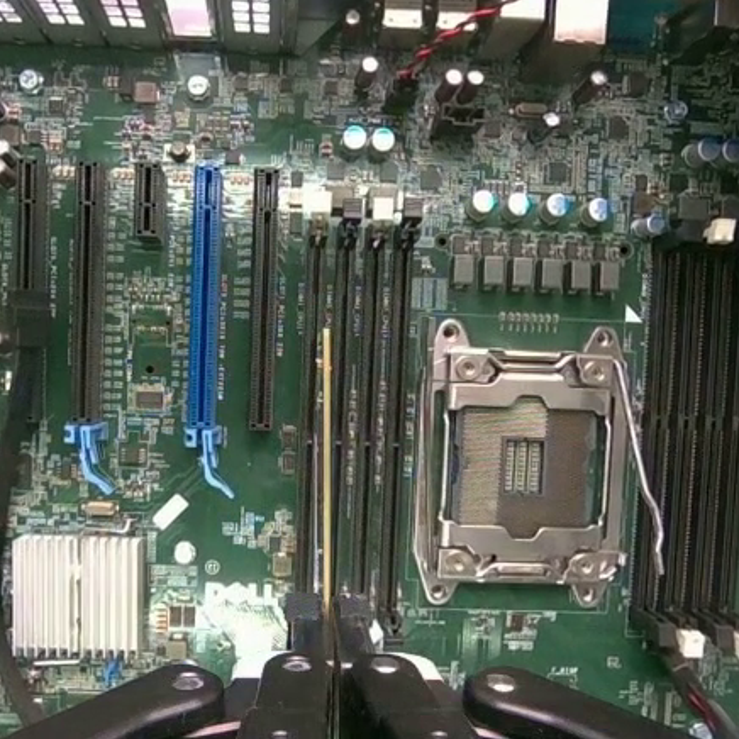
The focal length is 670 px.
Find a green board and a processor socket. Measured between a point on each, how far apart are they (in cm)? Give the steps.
Green board: pixel (278, 114), depth ≈ 23.5 cm
Processor socket: pixel (519, 429), depth ≈ 23.9 cm
Difference across the image ≈ 14.1 cm
Depth difference = 23.9 - 23.5 = 0.4 cm
Straight-line distance = √(difference across the image² + depth difference²) = √(14.1² + 0.4²) = 14.1 cm
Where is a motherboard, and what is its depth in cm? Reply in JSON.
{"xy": [309, 268], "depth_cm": 23.5}
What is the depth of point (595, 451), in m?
0.241
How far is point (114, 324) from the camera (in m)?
0.237
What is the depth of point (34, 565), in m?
0.233
